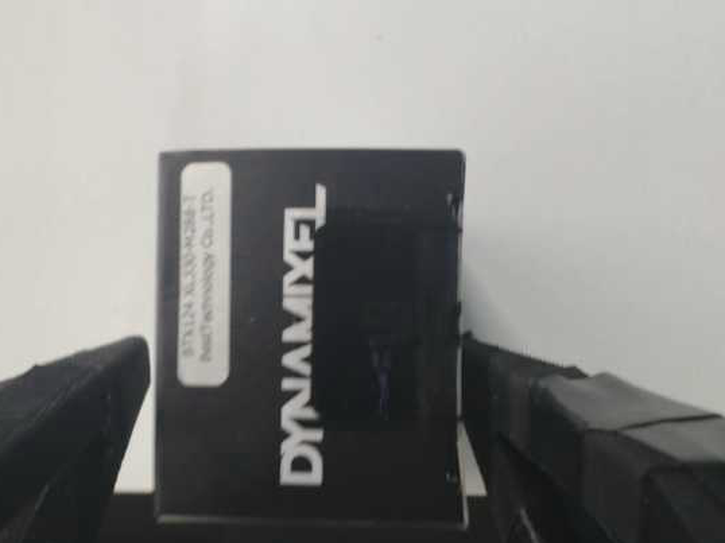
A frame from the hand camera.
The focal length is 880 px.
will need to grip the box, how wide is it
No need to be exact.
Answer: 5 cm
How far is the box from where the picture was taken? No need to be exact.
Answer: 13 cm
